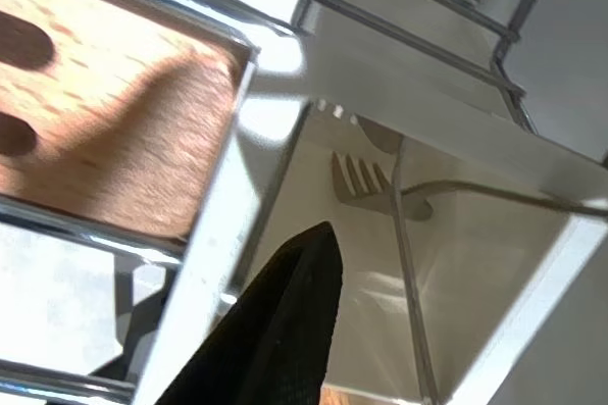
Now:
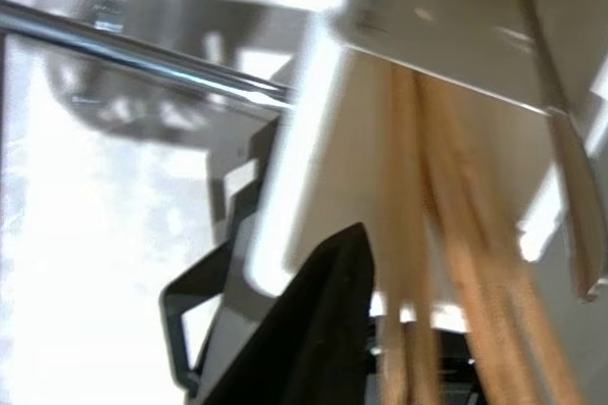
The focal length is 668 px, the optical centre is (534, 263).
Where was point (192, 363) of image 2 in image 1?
out of view
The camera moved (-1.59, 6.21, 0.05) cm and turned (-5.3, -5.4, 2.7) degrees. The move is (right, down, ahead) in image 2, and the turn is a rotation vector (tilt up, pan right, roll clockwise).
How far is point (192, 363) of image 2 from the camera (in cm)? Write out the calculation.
Match in image 1: out of view, so can't triangulate
Depth ≈ 70.7 cm
